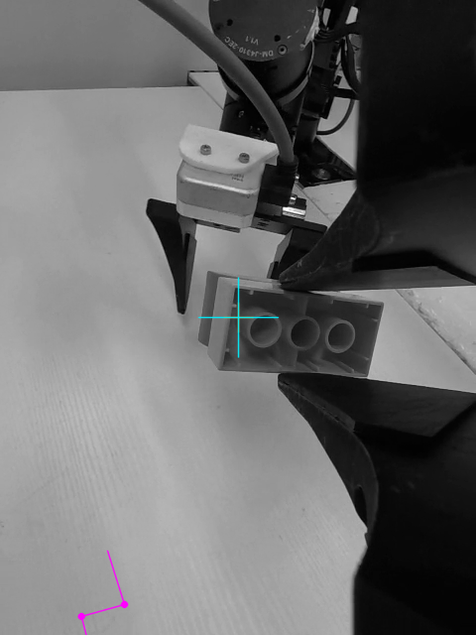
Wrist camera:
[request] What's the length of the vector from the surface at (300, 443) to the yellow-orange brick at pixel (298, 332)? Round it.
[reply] 19cm
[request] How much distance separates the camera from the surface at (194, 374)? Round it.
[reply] 34cm
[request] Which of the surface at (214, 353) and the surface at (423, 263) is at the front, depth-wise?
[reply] The surface at (423, 263)
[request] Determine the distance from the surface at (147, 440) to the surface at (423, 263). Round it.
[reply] 27cm
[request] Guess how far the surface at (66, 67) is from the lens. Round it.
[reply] 63cm
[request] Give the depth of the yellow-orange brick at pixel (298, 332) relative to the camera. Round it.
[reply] 15cm
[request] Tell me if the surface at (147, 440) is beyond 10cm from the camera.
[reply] Yep
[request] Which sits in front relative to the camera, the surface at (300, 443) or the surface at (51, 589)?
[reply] The surface at (51, 589)
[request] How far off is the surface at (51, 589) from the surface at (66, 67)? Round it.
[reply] 72cm
